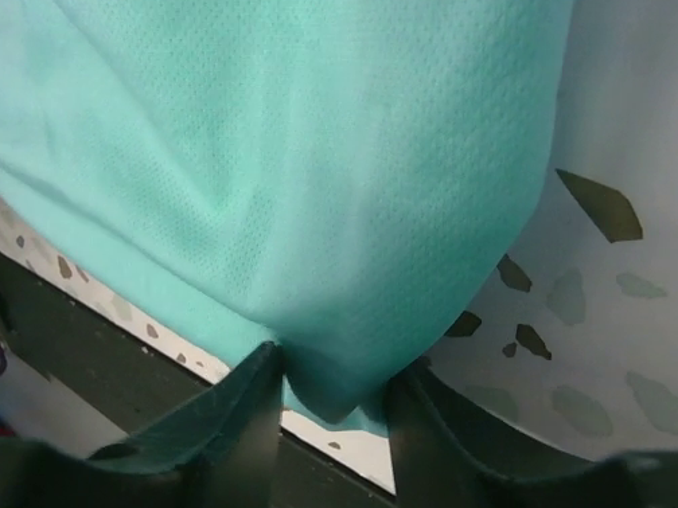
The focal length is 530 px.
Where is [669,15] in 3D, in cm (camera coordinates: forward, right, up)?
(7.7, 4.7, 3.4)

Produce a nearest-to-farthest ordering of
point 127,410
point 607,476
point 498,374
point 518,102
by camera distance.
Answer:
point 607,476, point 518,102, point 498,374, point 127,410

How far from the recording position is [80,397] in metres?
0.388

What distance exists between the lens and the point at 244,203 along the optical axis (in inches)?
5.05

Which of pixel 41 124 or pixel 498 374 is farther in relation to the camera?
pixel 41 124

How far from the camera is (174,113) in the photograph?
0.129 meters

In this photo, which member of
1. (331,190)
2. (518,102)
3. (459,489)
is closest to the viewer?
(459,489)

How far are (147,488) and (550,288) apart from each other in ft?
0.295

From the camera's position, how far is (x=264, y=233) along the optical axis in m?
0.126

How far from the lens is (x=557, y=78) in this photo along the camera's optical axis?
87 millimetres

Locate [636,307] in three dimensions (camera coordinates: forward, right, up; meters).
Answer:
(0.100, 0.057, -0.010)

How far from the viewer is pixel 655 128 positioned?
84mm

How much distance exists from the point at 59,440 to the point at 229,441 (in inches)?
21.49

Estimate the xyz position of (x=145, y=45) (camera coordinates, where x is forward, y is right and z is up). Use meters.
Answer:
(0.123, -0.044, 0.048)

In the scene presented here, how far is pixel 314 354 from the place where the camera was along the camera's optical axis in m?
0.128

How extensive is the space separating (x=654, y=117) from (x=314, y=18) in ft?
0.200

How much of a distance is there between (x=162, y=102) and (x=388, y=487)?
149 millimetres

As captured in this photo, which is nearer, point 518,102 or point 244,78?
point 518,102

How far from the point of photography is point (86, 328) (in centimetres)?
30.3

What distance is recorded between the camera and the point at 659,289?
96mm

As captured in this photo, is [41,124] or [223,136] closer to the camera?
[223,136]

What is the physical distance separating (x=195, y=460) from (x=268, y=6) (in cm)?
8.6

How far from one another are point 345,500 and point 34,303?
0.819 feet
